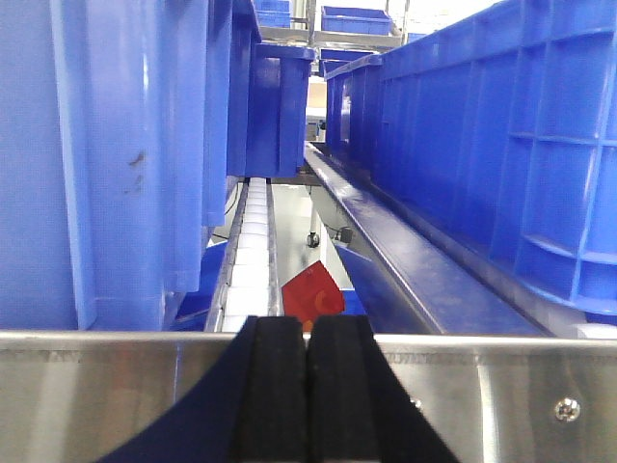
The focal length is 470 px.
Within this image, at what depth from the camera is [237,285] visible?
0.283m

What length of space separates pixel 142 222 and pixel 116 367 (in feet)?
0.185

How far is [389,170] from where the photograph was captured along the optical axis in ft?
1.801

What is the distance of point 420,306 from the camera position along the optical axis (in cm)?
26.7

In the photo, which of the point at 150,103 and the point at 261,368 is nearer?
the point at 261,368

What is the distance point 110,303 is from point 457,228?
0.878ft

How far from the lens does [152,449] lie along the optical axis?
0.067m

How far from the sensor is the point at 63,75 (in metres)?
0.164

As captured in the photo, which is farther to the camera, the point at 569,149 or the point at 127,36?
the point at 569,149

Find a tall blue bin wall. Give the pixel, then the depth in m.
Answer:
(117,155), 0.184 m

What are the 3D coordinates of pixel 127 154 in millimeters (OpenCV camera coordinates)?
(-66, -21, 185)

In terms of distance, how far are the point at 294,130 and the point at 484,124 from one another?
0.371 m

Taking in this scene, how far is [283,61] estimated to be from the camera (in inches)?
24.99

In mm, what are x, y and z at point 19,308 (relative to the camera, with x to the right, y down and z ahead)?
(-109, 39, 189)

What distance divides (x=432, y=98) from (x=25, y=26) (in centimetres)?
34.2

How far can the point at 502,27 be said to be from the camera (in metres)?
0.297

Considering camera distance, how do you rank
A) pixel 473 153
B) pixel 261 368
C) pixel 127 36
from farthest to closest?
pixel 473 153, pixel 127 36, pixel 261 368

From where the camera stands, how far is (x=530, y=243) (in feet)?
0.886
